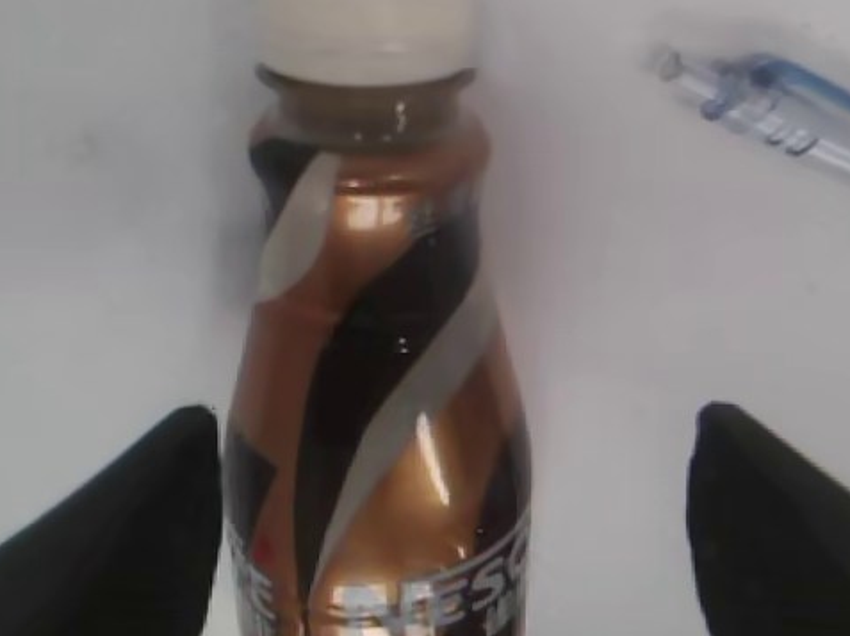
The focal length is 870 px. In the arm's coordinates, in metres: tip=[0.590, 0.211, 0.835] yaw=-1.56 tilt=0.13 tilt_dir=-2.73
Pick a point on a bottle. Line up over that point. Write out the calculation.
Bottle: pixel (378, 471)
Going straight down, the gripper lands at: (450, 391)
Error right in the picture ≈ -0.011 m
Error up in the picture ≈ -0.011 m
Picture right, in the arm's axes = (cos(yaw), sin(yaw)) = (cos(-1.56), sin(-1.56)) = (0.011, -1.000)
Picture up, in the arm's axes = (-sin(yaw), cos(yaw)) = (1.000, 0.011)
Move = error right * picture right + error up * picture up = -0.011 * (0.011, -1.000) + (-0.011) * (1.000, 0.011) = (-0.011, 0.011) m
Goal = tip + move = (0.590, 0.211) + (-0.011, 0.011) = (0.579, 0.222) m
Length of the move = sqrt((-0.011)^2 + 0.011^2) = 0.016 m
Lined up before moving (within 0.02 m)? 0.016 < 0.02, so yes
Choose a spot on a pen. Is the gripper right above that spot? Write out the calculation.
Pen: pixel (767, 98)
Going straight down, the gripper lands at: (450, 391)
Error right in the picture ≈ 0.059 m
Error up in the picture ≈ 0.032 m
Picture right, in the arm's axes = (cos(yaw), sin(yaw)) = (cos(-1.56), sin(-1.56)) = (0.011, -1.000)
Picture up, in the arm's axes = (-sin(yaw), cos(yaw)) = (1.000, 0.011)
Move = error right * picture right + error up * picture up = 0.059 * (0.011, -1.000) + 0.032 * (1.000, 0.011) = (0.033, -0.059) m
Goal = tip + move = (0.590, 0.211) + (0.033, -0.059) = (0.623, 0.152) m
Length of the move = sqrt(0.033^2 + (-0.059)^2) = 0.068 m
Lined up (within 0.02 m)? 0.068 >= 0.02, so no
